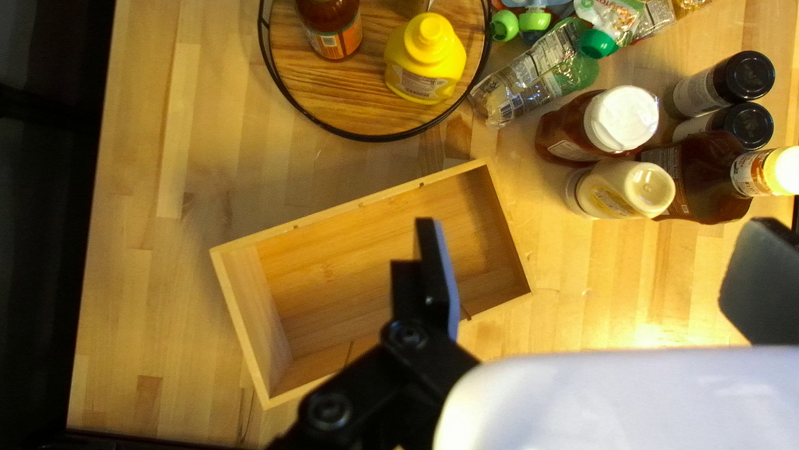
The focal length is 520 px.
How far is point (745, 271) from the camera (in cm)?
14.4
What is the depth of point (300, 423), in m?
0.093
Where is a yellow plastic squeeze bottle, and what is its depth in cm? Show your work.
Position in the image: (425, 54)
Endpoints: (387, 40), (461, 75)
Span in pixels = √((461 − 387)² + (75 − 40)²) = 82 px
Real span ≈ 6.9 cm
Distance from the camera = focal length × real span ÷ span in pixels = 520 × 6.9 ÷ 82 = 43.8 cm
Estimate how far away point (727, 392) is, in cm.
7.4
